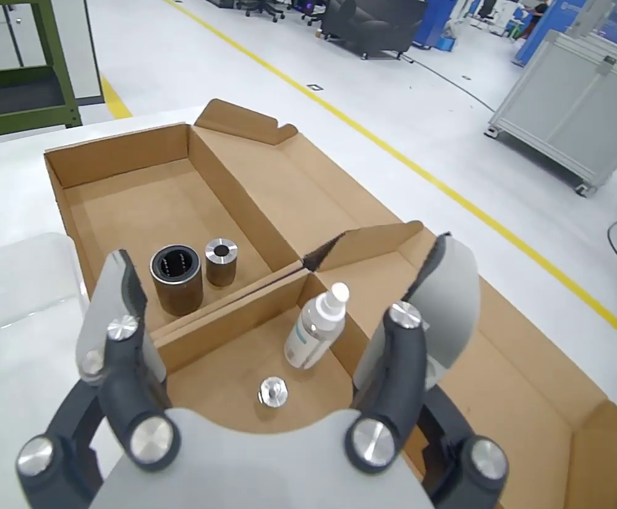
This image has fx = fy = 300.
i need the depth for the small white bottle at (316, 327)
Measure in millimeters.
262 mm
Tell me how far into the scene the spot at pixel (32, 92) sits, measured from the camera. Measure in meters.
0.793 m
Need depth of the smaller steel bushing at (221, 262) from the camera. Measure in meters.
0.339 m
